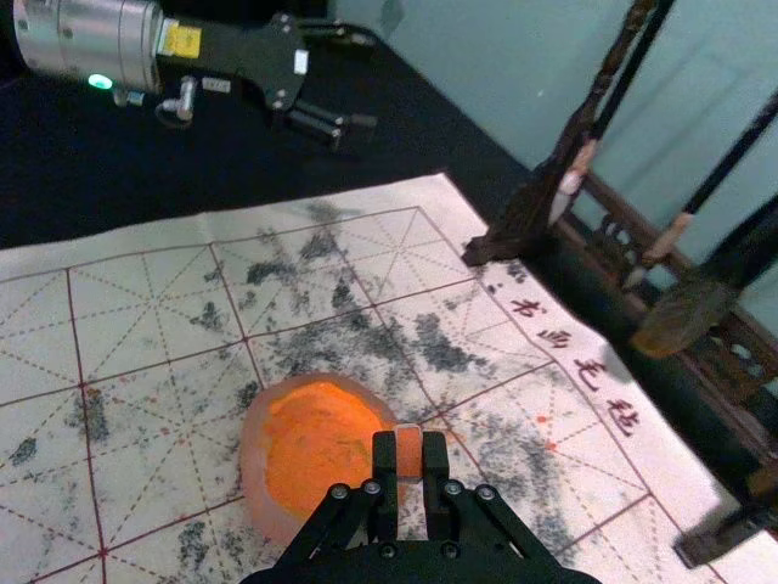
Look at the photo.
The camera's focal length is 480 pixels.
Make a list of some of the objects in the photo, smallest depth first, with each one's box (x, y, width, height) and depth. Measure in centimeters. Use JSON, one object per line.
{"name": "hanging calligraphy brush", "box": [631, 193, 147, 165], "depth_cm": 25.3}
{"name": "orange paint dish", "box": [239, 374, 156, 171], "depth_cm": 27.1}
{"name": "white calligraphy felt mat", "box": [0, 175, 778, 409], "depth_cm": 30.0}
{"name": "hanging calligraphy brush", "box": [548, 0, 127, 226], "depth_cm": 34.6}

